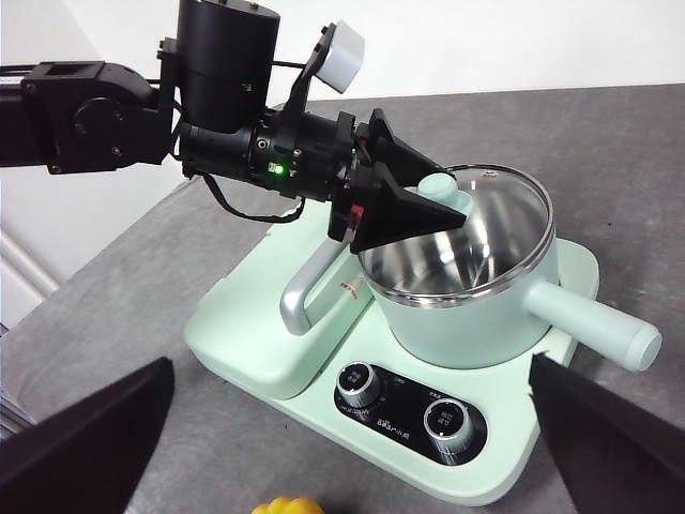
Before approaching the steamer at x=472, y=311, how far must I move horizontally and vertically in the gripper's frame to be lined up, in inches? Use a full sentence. Move the gripper 3.3 inches to the right and 3.4 inches down.
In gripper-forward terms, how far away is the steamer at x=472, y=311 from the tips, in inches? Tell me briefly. About 7.8 inches.
